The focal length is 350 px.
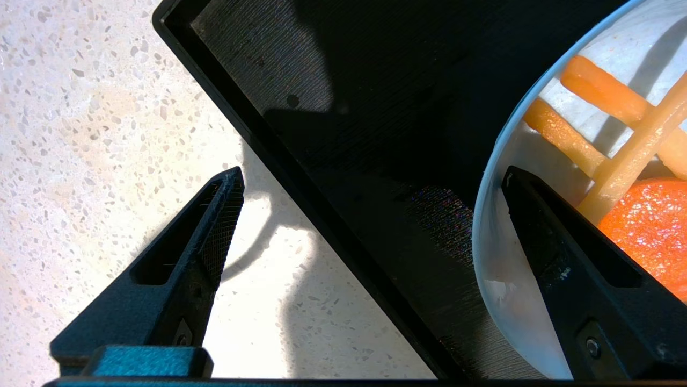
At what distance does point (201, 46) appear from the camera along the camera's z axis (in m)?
0.141

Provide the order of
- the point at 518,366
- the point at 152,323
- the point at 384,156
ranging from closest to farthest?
the point at 152,323, the point at 384,156, the point at 518,366

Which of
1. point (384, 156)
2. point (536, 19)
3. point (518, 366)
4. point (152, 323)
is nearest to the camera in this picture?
point (152, 323)

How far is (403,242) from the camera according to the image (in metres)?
0.159

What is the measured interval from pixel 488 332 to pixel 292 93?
0.143 meters

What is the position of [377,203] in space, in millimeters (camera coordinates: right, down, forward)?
(15, 2, 154)

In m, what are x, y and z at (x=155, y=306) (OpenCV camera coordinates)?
(-0.040, 0.023, 0.073)

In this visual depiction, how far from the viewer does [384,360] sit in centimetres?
19.0

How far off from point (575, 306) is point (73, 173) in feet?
0.753

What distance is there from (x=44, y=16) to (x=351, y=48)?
141 mm

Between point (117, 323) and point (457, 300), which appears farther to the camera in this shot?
point (457, 300)

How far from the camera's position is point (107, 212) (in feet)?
0.625

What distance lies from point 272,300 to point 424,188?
105 millimetres

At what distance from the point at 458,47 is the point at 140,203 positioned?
170 mm

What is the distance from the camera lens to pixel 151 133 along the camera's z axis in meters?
0.167

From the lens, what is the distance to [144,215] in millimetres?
186

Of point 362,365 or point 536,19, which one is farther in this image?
point 362,365

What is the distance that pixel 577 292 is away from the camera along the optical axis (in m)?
0.084

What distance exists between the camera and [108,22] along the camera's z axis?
0.150 meters

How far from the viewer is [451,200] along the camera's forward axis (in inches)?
5.79

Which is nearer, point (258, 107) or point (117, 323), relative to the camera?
point (117, 323)

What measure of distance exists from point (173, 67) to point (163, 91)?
1.2 cm

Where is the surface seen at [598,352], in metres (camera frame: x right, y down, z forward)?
(0.057, 0.035, 0.078)
